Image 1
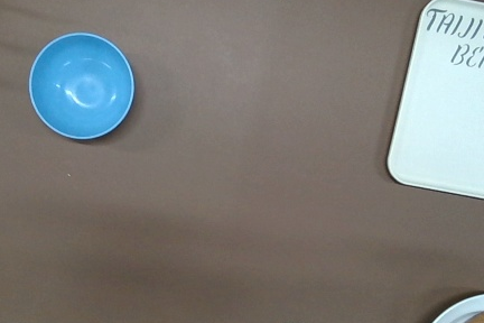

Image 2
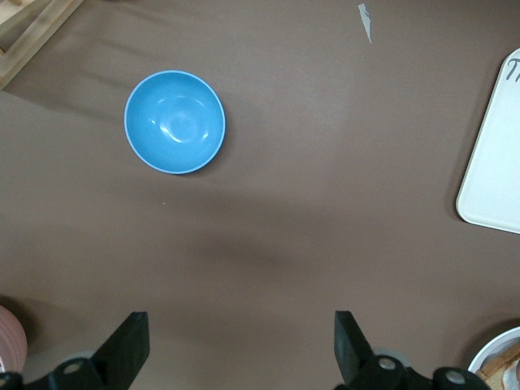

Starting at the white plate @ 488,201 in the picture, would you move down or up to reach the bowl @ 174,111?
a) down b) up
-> b
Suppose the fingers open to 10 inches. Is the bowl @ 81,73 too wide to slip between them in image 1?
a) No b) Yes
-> a
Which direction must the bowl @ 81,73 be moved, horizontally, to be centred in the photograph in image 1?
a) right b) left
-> a
